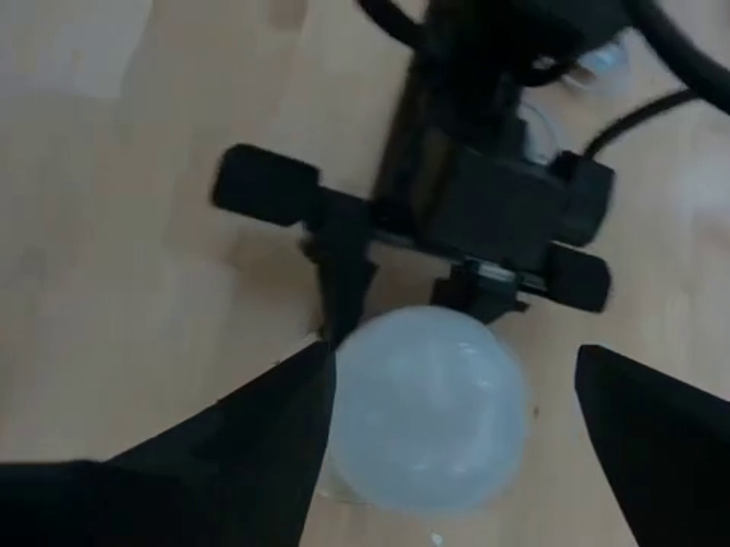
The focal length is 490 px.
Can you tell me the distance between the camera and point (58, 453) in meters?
0.25

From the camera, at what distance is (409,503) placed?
15.6 cm

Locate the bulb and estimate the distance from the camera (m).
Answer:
[425,401], 0.158 m

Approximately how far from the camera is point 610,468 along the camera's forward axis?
0.286 feet

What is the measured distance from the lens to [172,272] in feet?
0.90

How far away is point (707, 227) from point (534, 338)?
0.18 meters

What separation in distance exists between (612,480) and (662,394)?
0.02m

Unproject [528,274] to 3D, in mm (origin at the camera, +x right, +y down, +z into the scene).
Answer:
(79, 0, 233)

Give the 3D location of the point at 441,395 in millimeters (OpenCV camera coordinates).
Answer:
(25, 40, 159)

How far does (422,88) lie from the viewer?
0.676 feet

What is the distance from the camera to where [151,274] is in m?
0.27

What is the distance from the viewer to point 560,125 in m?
0.35

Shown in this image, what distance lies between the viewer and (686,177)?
36.1 cm

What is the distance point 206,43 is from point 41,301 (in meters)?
0.18

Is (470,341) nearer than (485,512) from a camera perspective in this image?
Yes

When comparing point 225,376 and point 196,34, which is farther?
point 196,34

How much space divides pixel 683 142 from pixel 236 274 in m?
0.35

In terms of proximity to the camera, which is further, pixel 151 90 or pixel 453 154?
pixel 151 90
